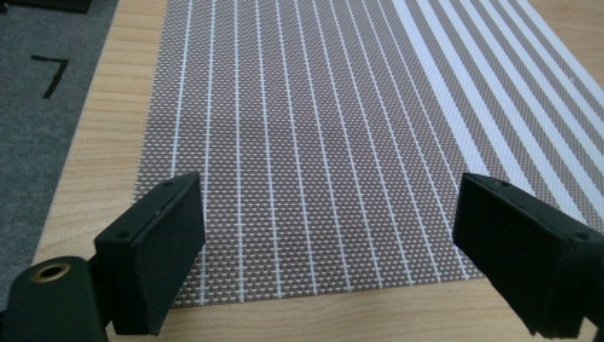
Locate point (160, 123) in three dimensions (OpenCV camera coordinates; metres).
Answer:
(-0.060, -0.020, 0.130)

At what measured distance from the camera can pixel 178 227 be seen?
7.6 centimetres

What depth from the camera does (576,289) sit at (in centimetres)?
6.1

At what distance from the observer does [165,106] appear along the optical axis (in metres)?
0.136

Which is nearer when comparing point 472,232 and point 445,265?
point 472,232

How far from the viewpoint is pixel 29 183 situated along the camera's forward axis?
71.3cm

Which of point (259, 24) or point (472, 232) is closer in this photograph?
point (472, 232)

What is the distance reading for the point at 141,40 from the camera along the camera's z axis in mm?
153

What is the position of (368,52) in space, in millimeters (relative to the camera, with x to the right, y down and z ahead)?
(40, -73, 188)

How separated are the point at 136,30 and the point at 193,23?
0.095 ft

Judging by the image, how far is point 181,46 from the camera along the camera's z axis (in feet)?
0.513

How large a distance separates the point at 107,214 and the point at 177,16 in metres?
0.116

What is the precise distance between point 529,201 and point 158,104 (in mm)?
137

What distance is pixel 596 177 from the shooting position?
174mm

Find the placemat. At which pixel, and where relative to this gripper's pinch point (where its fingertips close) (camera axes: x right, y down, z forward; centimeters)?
[321, 143], offset (-0.1, -2.0, 3.0)

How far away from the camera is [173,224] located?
7.4 centimetres

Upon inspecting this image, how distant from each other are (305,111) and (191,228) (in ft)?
0.284

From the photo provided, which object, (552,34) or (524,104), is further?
(552,34)
